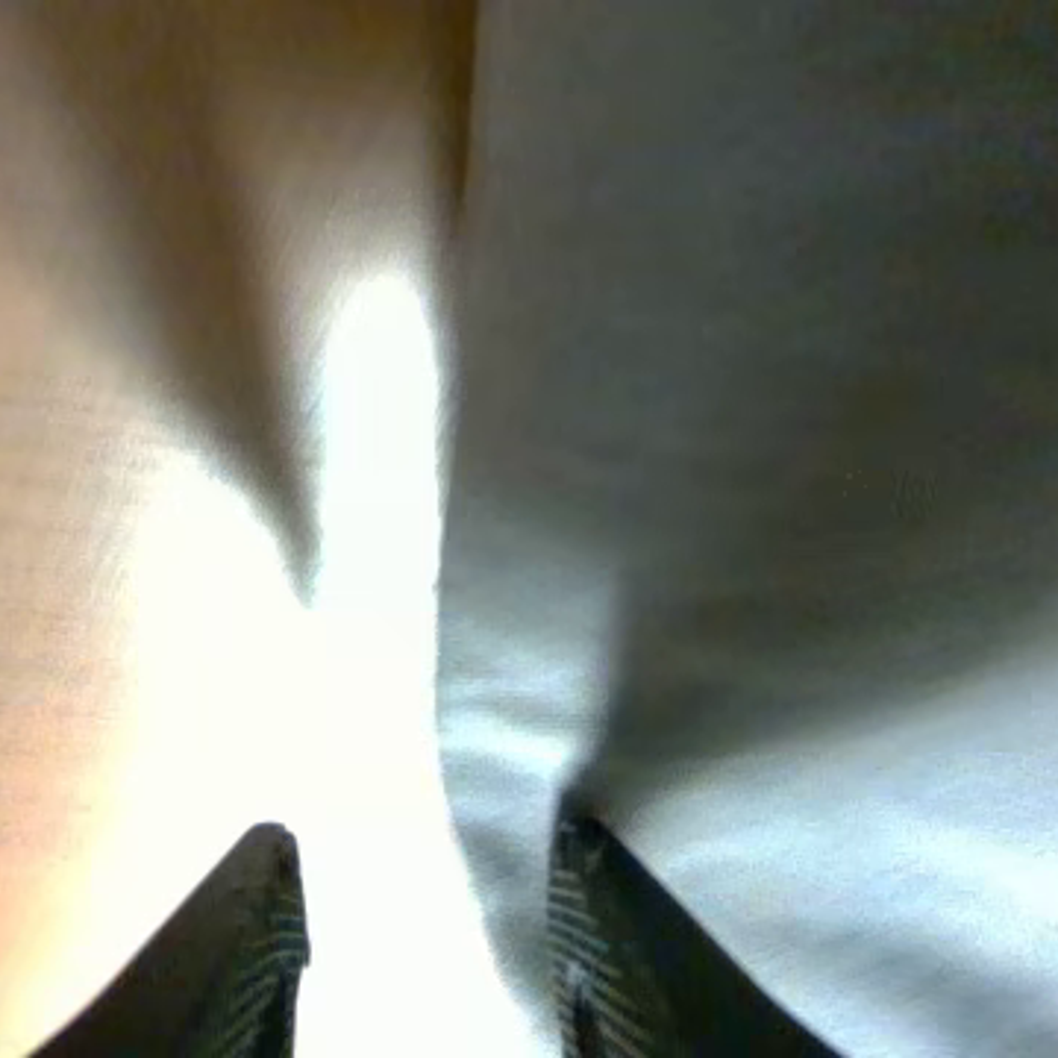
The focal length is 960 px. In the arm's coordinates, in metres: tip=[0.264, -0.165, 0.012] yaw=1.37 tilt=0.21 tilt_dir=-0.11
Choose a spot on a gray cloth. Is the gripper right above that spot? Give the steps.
Gray cloth: pixel (900, 577)
Going straight down, the gripper lands at: (416, 687)
Offset right in the picture ≈ 0.051 m
Offset up in the picture ≈ 0.021 m
Picture right, in the arm's axes = (cos(yaw), sin(yaw)) = (cos(1.37), sin(1.37)) = (0.199, 0.980)
Picture up, in the arm's axes = (-sin(yaw), cos(yaw)) = (-0.980, 0.199)
Move = offset right × picture right + offset up × picture up = 0.051 × (0.199, 0.980) + 0.021 × (-0.980, 0.199) = (-0.010, 0.054) m
Goal = tip + move = (0.264, -0.165) + (-0.010, 0.054) = (0.254, -0.111) m
Length of the move = √((-0.010)² + 0.054²) = 0.055 m
Lined up (within 0.02 m)? 0.055 ≥ 0.02, so no
